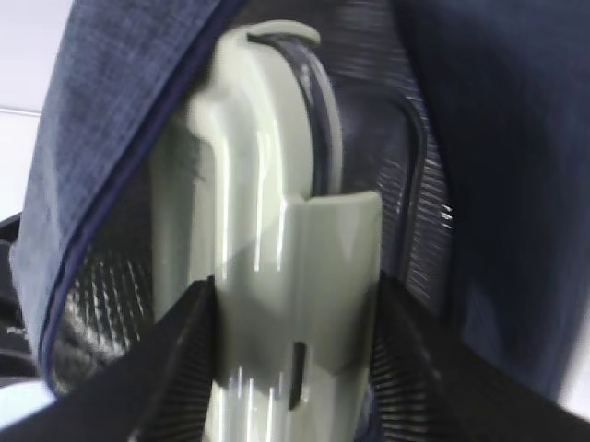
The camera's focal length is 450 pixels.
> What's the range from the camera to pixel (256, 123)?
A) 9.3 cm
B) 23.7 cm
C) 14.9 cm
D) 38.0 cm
A)
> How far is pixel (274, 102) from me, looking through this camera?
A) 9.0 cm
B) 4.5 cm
A)
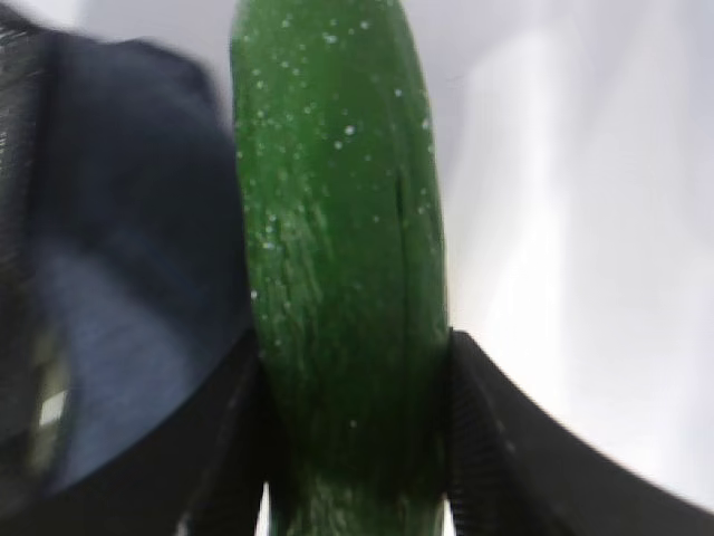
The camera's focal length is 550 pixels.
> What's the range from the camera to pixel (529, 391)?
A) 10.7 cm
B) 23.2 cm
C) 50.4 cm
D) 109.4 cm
B)
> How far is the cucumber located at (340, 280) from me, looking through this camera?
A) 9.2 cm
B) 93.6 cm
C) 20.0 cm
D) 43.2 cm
A)
